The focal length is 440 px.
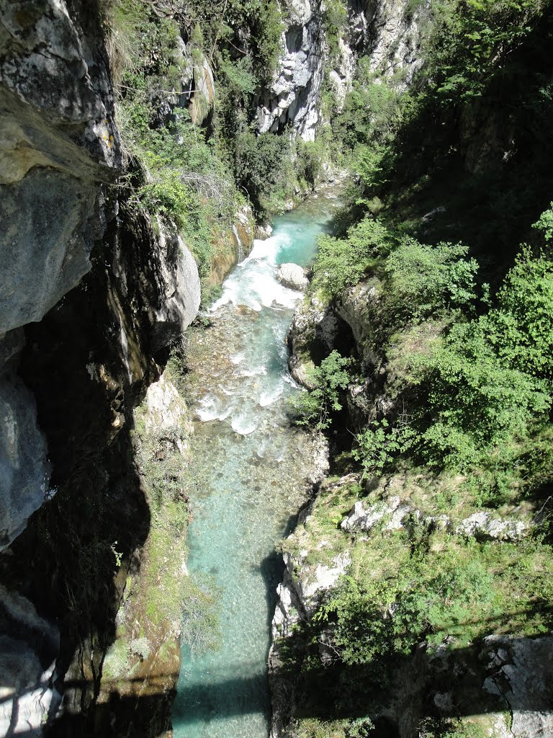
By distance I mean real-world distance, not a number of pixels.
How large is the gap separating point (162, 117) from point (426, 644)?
511 inches

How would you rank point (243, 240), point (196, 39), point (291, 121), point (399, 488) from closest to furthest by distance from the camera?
point (399, 488) → point (196, 39) → point (243, 240) → point (291, 121)

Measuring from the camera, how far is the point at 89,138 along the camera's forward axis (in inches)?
135

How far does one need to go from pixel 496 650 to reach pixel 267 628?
4438mm

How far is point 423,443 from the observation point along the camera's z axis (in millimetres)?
8062

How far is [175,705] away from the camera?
745 centimetres

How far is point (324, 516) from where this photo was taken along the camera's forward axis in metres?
8.82

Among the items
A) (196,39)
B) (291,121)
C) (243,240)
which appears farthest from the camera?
(291,121)

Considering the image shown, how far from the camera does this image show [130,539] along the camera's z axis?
809 centimetres

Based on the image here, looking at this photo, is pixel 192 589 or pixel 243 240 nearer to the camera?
pixel 192 589

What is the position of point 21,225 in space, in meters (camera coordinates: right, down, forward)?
(-2.05, -1.15, 3.57)

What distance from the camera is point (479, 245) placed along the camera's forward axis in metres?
10.5

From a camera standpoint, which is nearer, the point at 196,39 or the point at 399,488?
the point at 399,488

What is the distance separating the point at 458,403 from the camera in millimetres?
7723

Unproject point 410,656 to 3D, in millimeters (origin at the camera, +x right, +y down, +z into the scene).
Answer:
(1749, 3767, 5824)

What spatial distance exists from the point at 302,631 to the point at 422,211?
11847 mm

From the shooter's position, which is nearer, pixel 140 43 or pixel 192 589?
pixel 192 589

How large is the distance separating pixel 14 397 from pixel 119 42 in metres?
3.87

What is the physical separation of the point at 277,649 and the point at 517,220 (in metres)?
10.1

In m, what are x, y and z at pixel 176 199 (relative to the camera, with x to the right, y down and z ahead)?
(-1.44, -2.43, 6.38)

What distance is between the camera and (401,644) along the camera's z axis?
5949 millimetres

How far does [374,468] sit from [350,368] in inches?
134

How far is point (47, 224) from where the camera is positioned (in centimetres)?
377
